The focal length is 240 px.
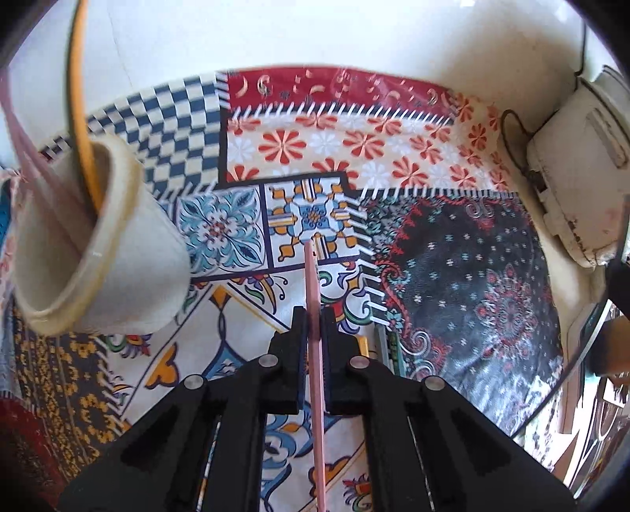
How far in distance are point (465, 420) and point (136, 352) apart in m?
0.179

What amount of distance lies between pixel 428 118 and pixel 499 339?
241 millimetres

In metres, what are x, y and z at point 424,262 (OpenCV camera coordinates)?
(0.083, 0.007, 0.171)

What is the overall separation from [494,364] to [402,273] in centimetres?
12.5

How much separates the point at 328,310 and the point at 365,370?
4.5 cm

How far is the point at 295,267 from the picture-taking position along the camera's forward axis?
0.513 ft

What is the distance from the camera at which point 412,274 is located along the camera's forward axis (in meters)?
0.166

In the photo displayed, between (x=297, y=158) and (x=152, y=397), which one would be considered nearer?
(x=152, y=397)

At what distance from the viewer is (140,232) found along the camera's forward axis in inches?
3.00

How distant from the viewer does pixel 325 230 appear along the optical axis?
0.553 feet

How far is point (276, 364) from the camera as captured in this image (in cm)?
7.7

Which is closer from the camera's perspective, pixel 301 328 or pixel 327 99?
pixel 301 328

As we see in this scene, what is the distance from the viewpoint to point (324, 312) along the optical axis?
113mm

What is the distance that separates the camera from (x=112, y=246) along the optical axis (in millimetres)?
58

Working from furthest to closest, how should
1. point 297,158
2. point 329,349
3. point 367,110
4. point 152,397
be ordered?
point 367,110 → point 297,158 → point 152,397 → point 329,349

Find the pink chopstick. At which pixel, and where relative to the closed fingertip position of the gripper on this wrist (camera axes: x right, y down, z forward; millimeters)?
[315,355], offset (0, 19, -9)

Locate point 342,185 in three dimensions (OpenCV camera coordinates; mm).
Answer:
(21, -53, 183)

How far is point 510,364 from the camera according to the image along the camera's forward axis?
0.498 feet
